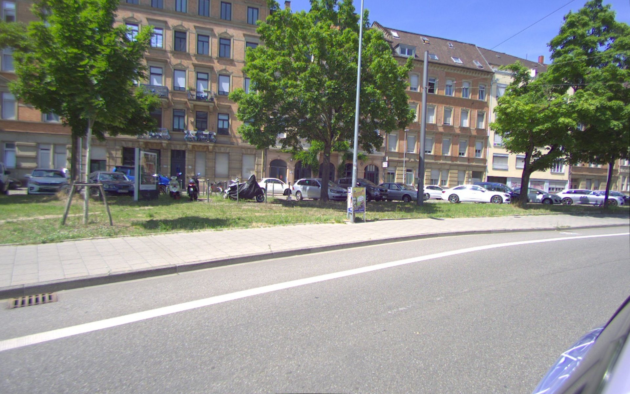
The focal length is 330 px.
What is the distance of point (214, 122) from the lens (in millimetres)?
30539

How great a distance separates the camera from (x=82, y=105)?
814cm

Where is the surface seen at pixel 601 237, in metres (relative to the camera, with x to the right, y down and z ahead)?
(10.13, 1.48, 11.36)

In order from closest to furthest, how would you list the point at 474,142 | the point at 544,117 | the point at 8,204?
the point at 8,204 < the point at 544,117 < the point at 474,142

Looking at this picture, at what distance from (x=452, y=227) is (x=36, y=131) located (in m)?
32.1

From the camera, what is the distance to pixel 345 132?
2093 centimetres

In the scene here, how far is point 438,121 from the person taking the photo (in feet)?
123

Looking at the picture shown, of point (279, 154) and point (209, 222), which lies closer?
point (209, 222)

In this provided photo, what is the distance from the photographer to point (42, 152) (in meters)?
27.2

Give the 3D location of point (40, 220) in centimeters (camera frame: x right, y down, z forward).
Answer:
(-764, 74, 921)

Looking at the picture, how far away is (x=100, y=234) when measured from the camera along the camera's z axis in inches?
305

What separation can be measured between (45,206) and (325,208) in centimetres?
1129

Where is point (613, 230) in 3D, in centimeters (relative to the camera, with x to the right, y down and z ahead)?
(1298, 154, 1396)

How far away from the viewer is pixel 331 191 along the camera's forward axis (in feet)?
65.3

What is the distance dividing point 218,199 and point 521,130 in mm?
18418

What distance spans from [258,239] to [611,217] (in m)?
21.0

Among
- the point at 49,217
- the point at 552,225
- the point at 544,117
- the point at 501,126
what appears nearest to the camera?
the point at 49,217

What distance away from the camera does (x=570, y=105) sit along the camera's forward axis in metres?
17.8

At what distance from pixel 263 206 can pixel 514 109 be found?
15689 millimetres

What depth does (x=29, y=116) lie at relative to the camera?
26604 mm

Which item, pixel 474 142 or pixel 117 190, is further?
pixel 474 142

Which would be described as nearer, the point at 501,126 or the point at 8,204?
the point at 8,204

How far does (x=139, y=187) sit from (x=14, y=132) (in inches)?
797
